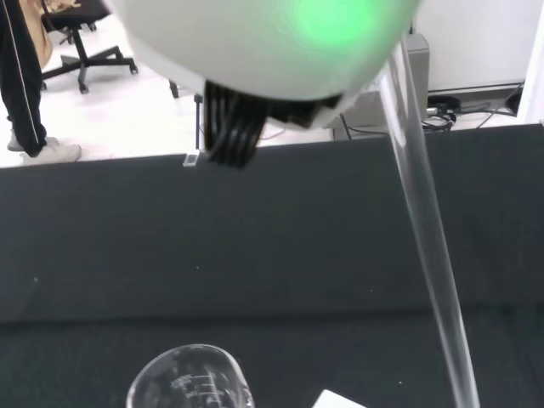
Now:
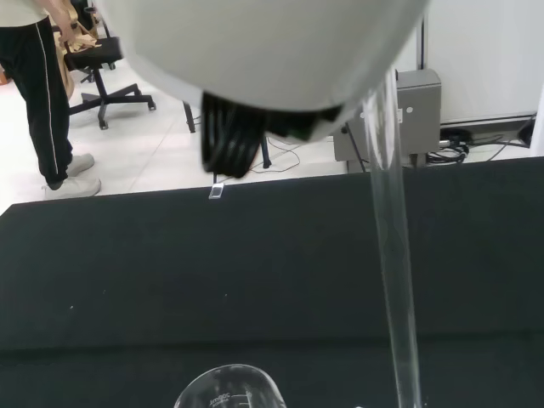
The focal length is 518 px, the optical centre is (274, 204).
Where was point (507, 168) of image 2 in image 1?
[492, 136]
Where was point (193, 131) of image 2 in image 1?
[176, 96]
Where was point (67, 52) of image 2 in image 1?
[44, 12]
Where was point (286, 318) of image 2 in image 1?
[259, 291]
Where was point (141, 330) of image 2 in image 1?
[106, 303]
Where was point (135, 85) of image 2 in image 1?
[117, 47]
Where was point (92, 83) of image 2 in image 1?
[71, 45]
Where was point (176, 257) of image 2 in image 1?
[146, 227]
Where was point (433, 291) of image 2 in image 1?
[412, 263]
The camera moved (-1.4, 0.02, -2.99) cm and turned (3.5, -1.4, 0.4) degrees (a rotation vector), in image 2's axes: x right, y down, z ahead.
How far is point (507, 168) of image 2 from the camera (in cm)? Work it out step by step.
Same point in image 1: (492, 136)
Lens distortion: small
Corrected for the turn = (492, 136) rotated by (-3.5, 1.4, -0.4) degrees = (505, 166)
Disparity in x = 505 - 507 = -2 px, too small to triangulate
Depth ≈ 73.1 cm
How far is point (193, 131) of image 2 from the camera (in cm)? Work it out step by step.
Same point in image 1: (176, 96)
Lens distortion: small
Corrected for the turn = (176, 96) rotated by (-3.5, 1.4, -0.4) degrees = (189, 130)
Disparity in x = 189 - 193 = -4 px, too small to triangulate
Depth ≈ 313.6 cm
